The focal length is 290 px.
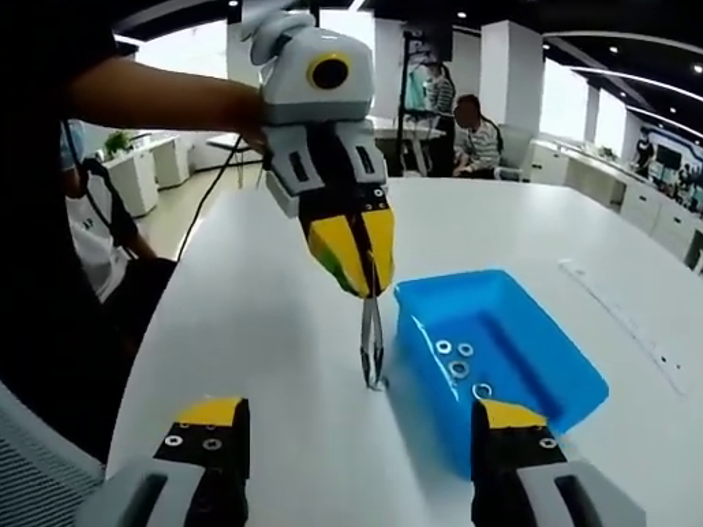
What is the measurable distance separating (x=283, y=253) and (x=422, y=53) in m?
1.81

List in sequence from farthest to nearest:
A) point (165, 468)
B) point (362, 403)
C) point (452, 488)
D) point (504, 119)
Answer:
point (504, 119)
point (362, 403)
point (452, 488)
point (165, 468)

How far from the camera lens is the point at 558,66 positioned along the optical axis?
119.65 inches

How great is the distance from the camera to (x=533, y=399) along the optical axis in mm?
187

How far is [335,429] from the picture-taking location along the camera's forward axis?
182mm

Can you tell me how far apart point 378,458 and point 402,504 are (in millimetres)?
38

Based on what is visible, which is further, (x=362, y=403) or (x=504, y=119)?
(x=504, y=119)

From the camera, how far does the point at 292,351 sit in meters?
0.25

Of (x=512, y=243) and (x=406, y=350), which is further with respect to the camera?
(x=512, y=243)

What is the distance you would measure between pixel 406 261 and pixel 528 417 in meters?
0.31

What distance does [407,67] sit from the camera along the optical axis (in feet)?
5.13

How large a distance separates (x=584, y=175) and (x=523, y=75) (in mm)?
1943

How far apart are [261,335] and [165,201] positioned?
3.60 meters

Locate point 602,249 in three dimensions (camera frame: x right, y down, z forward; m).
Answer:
(0.517, -0.036, 0.429)

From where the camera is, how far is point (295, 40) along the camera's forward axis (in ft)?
0.44

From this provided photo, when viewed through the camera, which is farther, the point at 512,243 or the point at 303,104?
the point at 512,243

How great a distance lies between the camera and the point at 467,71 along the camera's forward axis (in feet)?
10.90

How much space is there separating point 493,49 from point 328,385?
180.31 inches

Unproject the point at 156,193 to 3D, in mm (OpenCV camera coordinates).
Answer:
(-2384, -875, 2869)

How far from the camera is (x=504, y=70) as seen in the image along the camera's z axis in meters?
2.88

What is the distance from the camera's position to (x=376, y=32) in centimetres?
315.9

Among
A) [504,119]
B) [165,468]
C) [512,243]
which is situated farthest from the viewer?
[504,119]

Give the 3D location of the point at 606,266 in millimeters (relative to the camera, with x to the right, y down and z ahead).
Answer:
(458, 1, 369)
